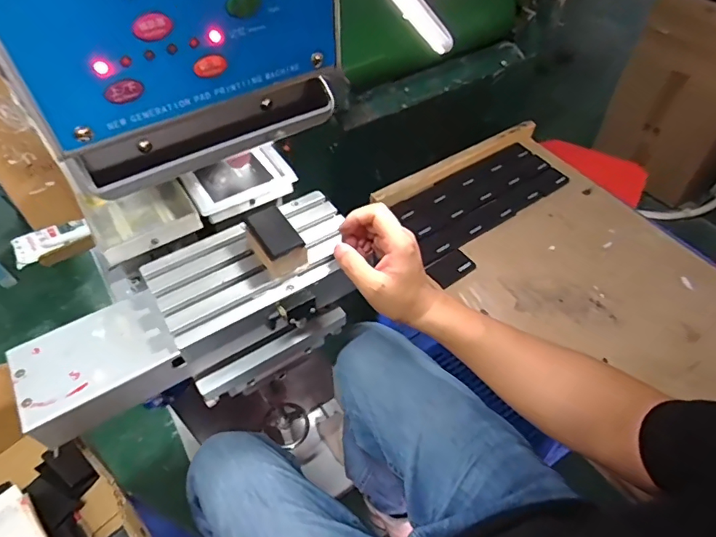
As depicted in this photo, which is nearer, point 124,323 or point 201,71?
point 201,71

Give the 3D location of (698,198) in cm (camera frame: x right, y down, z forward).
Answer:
(129.7, -26.5, 178.9)

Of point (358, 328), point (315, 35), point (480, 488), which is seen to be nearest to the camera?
point (315, 35)

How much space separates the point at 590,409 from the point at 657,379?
0.803ft

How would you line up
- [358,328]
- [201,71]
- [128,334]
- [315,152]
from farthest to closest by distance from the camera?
1. [315,152]
2. [358,328]
3. [128,334]
4. [201,71]

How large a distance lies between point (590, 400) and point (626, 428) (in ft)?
0.123

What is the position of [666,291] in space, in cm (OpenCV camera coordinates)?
(47.4, 3.5, 71.8)

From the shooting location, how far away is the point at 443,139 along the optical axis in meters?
1.306

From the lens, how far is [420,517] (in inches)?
23.87

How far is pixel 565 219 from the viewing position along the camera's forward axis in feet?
2.619

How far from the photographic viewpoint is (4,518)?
503mm

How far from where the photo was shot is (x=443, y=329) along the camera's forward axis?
0.501m

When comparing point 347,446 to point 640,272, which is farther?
point 347,446

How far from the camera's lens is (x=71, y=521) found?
568 millimetres

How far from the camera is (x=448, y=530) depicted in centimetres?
55.1

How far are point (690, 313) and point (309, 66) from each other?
678 millimetres

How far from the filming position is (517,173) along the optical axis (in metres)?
0.856

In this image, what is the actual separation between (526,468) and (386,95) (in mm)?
912

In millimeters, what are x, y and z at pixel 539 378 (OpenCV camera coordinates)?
(187, 114, 479)

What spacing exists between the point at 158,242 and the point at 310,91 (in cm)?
28.1

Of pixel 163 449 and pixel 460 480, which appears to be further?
pixel 163 449

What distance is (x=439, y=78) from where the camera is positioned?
1.223 metres

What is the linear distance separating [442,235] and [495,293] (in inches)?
5.09
